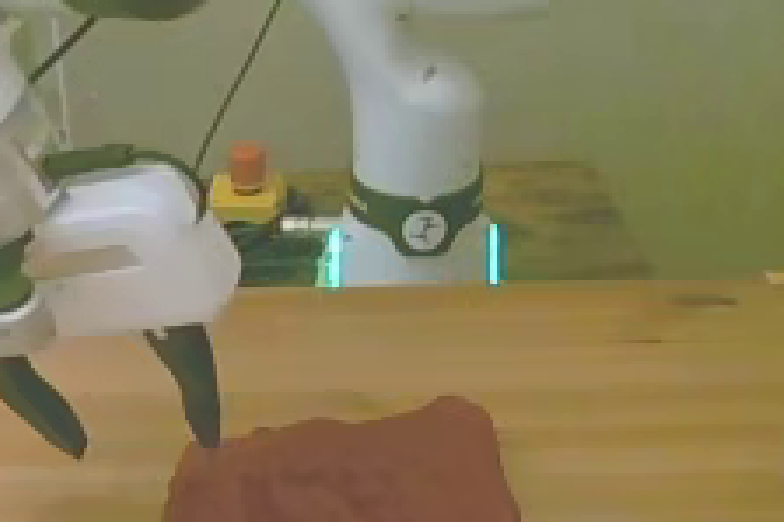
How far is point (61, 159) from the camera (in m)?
0.619
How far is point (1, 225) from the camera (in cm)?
61.7
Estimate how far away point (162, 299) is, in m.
0.648
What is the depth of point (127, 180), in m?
0.616
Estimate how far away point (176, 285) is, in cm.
63.8
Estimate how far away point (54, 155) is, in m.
0.623
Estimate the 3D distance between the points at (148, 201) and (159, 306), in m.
0.060
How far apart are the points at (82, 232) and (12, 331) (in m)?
0.090
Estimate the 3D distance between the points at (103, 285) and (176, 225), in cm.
5.4
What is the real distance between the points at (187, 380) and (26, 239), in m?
0.115
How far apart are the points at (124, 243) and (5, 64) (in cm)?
9.4
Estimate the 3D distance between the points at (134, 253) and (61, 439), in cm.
17.2
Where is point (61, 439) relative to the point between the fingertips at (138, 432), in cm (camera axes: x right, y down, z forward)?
-4.3, 0.4, 0.7
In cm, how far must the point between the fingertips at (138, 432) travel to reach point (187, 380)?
7.4
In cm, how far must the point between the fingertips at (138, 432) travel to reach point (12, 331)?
10.4
